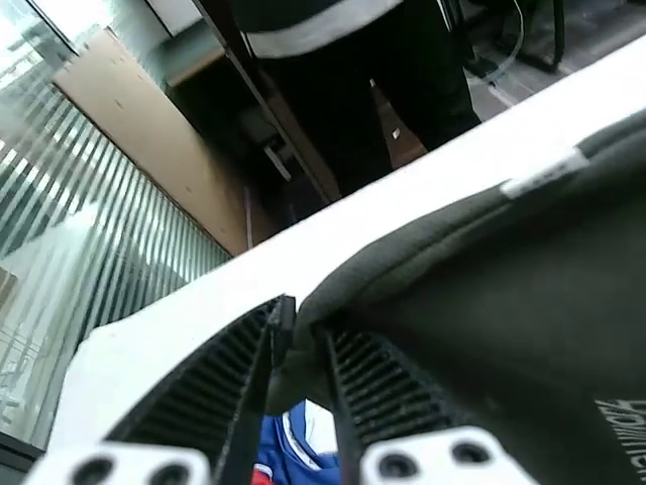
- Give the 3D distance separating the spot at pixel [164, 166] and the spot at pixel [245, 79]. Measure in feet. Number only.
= 1.2
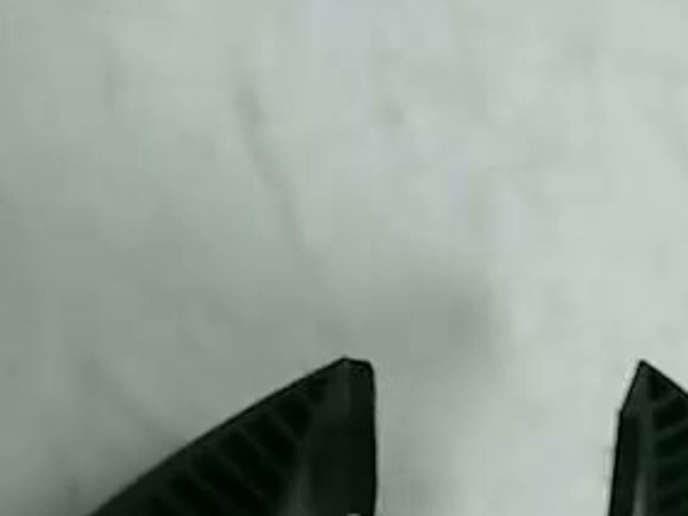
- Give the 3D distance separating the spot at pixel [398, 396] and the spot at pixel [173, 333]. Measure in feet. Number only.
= 0.1
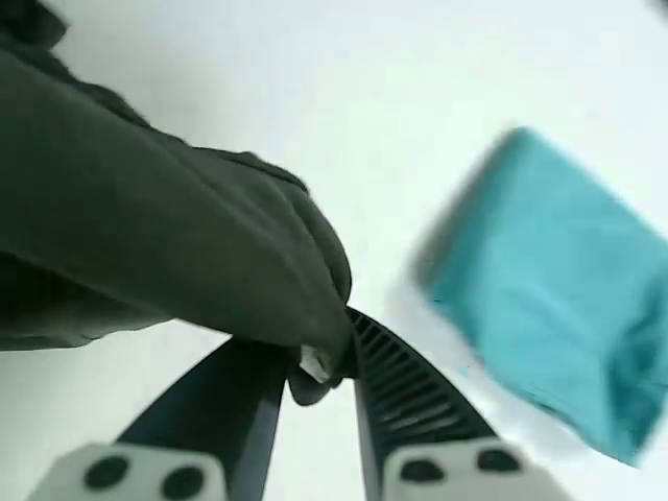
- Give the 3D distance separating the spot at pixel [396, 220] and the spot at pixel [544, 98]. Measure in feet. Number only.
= 0.4
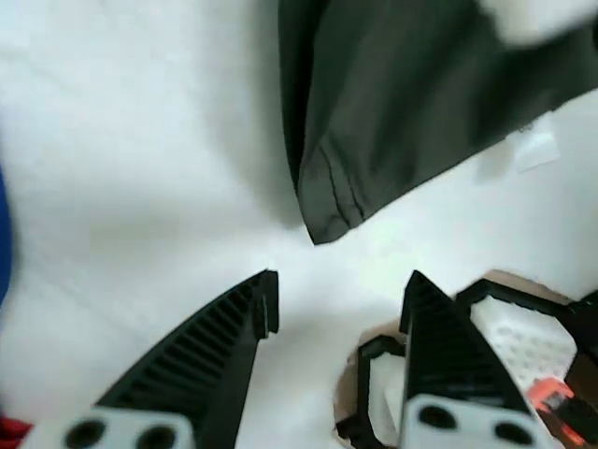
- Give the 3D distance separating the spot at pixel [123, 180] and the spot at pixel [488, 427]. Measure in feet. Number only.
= 0.4
